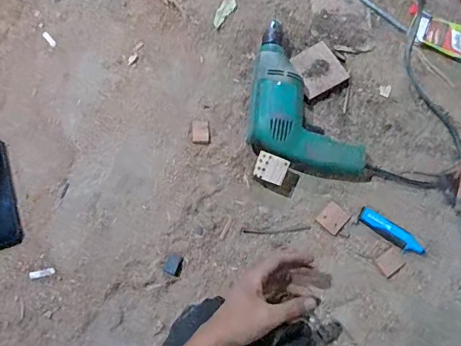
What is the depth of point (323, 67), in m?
0.672
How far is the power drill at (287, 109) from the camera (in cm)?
63.8
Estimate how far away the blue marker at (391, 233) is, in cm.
61.2
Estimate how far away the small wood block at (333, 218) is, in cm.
62.1
